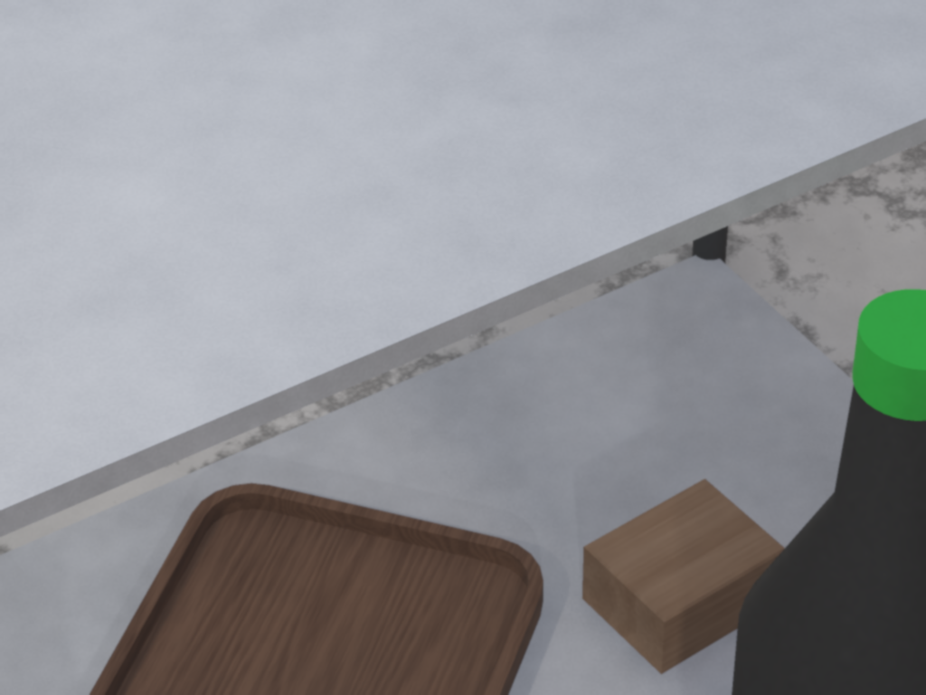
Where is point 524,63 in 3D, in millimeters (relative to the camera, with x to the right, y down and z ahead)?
(17, -76, 679)

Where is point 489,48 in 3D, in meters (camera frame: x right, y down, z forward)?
(0.007, -0.081, 0.684)

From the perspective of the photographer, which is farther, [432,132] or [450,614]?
[450,614]

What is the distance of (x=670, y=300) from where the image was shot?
1074 millimetres

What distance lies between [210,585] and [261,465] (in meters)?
0.069

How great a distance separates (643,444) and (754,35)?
1.133 ft

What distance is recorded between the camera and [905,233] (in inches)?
43.99

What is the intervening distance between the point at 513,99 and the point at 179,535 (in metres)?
0.345

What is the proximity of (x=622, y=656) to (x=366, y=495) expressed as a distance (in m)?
0.128

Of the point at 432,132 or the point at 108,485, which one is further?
the point at 432,132

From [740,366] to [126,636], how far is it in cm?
28.4

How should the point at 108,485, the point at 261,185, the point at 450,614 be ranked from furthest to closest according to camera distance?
1. the point at 450,614
2. the point at 261,185
3. the point at 108,485

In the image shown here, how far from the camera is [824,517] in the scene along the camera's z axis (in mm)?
667

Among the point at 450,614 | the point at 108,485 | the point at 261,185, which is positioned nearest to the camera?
the point at 108,485

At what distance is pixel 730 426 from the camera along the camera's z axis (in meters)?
1.016

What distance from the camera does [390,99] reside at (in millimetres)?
668

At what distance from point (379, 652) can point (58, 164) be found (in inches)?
12.91

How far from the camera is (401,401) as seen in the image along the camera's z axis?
1.030 meters

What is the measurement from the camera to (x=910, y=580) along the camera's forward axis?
2.145ft

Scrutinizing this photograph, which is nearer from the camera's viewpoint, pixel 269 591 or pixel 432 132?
pixel 432 132

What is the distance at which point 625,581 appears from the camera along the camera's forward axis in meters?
0.914

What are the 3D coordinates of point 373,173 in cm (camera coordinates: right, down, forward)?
(-2.3, -4.5, 64.4)

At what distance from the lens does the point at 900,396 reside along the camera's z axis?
2.022ft
